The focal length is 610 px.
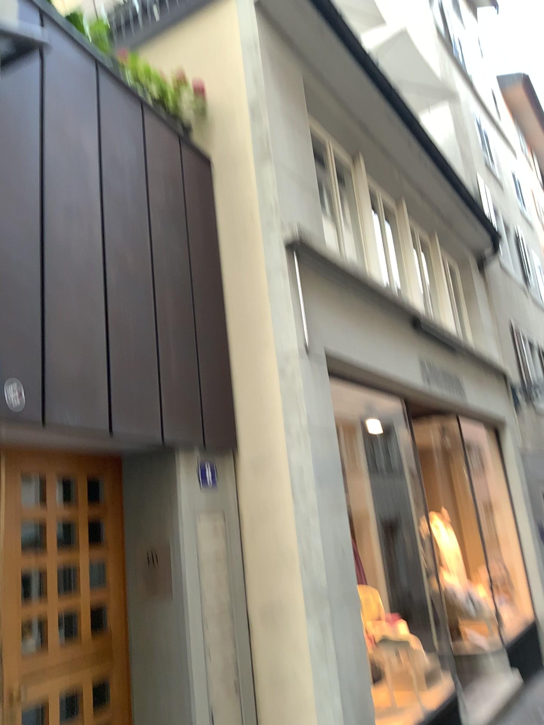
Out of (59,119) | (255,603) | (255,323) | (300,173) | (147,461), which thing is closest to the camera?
(59,119)

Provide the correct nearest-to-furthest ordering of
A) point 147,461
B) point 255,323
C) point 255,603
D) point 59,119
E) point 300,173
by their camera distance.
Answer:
point 59,119, point 147,461, point 255,603, point 255,323, point 300,173

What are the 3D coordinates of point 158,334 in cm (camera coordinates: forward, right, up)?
(356, -67, 15)

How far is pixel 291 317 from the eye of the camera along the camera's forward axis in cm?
420

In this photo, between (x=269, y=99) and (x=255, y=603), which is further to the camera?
(x=269, y=99)

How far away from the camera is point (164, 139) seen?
4121 millimetres

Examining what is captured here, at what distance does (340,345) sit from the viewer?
4.59m

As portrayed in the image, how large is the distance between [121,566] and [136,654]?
476 millimetres

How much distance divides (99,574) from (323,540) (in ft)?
4.41

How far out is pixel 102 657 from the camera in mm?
3279

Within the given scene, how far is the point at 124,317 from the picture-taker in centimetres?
330

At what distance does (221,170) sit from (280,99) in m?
0.85

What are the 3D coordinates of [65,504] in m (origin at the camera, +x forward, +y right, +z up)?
(3.27, -1.12, -0.77)

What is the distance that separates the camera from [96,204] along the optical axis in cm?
327

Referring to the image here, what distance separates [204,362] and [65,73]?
183cm

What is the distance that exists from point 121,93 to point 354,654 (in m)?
3.70

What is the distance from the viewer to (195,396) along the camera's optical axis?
379cm

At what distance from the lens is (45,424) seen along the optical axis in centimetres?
268

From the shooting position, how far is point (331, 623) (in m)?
3.61

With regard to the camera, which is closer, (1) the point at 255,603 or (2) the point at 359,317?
(1) the point at 255,603

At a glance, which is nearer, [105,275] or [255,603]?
[105,275]

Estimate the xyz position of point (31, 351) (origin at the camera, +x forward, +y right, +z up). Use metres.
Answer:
(2.63, -1.05, 0.04)

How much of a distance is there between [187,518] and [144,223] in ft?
5.80
